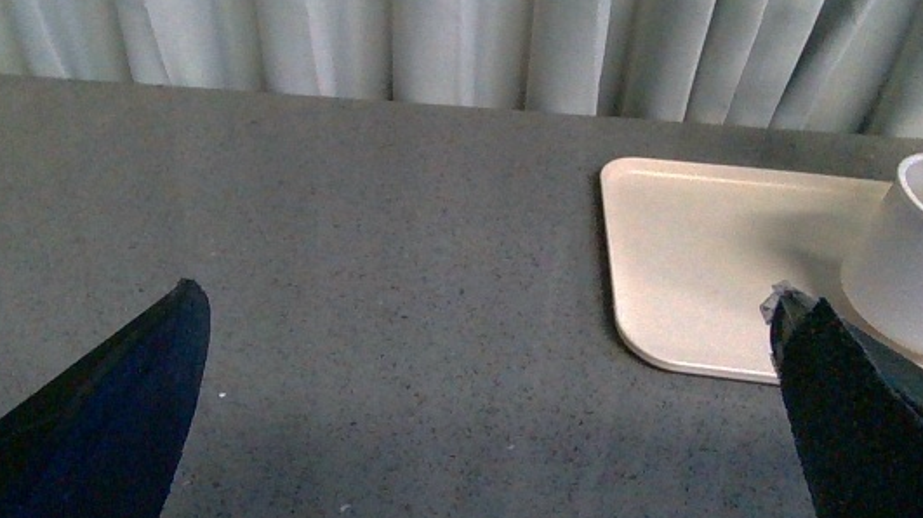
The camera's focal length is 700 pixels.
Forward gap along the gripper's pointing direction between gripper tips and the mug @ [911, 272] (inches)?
8.4 in

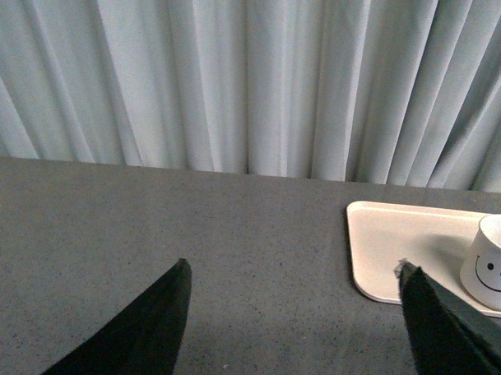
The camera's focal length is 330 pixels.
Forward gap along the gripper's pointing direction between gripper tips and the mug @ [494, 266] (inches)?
8.1 in

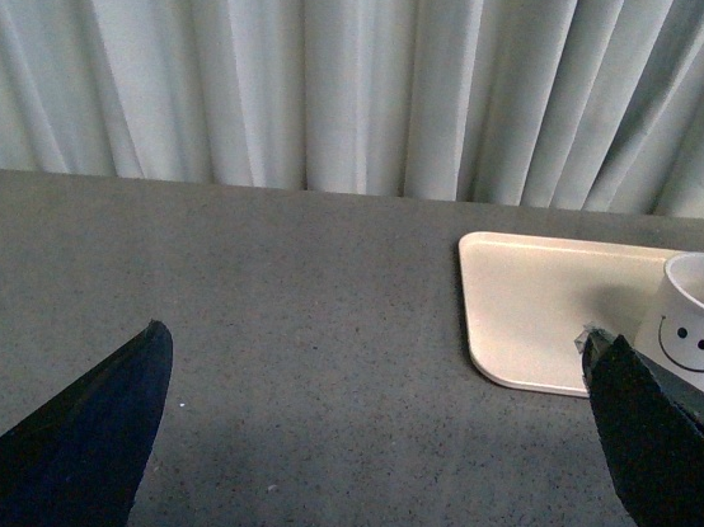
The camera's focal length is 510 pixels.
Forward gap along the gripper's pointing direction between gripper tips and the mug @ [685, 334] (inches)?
8.2 in

